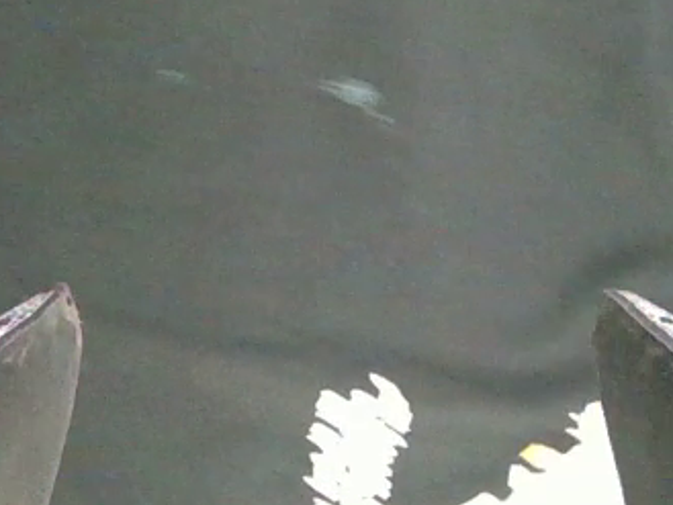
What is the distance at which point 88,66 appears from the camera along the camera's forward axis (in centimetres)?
21.7

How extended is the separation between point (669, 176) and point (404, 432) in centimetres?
13.6

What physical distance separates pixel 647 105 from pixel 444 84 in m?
0.09

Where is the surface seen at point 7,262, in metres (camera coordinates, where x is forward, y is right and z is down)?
(0.214, -0.079, 0.002)

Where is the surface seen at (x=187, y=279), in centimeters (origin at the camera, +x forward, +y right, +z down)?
(23.6, -4.0, 0.7)

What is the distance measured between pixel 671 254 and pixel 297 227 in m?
0.15

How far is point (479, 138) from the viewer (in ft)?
0.90

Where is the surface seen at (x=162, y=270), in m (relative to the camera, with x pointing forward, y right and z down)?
(0.233, -0.045, 0.005)

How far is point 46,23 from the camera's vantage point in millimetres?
211

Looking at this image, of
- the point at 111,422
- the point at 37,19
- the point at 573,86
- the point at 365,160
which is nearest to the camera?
the point at 37,19

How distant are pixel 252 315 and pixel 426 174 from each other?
0.223ft

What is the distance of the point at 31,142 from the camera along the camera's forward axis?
0.21m

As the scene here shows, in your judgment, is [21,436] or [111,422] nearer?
[21,436]

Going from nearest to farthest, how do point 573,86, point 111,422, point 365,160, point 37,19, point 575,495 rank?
1. point 37,19
2. point 111,422
3. point 365,160
4. point 573,86
5. point 575,495

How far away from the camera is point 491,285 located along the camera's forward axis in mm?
284

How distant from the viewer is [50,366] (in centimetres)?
13.2

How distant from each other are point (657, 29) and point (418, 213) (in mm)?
117

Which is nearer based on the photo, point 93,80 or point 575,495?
point 93,80

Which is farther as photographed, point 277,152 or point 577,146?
point 577,146

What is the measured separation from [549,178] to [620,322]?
0.533 feet

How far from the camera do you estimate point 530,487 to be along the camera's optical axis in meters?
0.30

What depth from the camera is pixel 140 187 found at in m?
0.23

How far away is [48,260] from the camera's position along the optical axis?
21.9 centimetres
